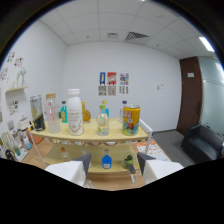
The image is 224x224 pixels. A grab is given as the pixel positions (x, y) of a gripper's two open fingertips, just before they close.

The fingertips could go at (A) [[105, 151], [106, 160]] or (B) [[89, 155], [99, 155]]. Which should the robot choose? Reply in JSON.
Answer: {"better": "A", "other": "misses"}

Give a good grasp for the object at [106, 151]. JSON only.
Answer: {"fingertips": [[101, 156], [111, 156]]}

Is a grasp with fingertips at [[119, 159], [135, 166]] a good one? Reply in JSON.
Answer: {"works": true}

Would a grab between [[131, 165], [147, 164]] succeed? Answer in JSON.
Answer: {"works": false, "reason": "finger_hits_object"}

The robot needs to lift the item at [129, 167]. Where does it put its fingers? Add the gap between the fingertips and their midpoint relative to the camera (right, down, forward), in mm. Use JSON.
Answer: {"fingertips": [[120, 166], [135, 165]], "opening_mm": 65, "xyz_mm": [66, 225, 314]}

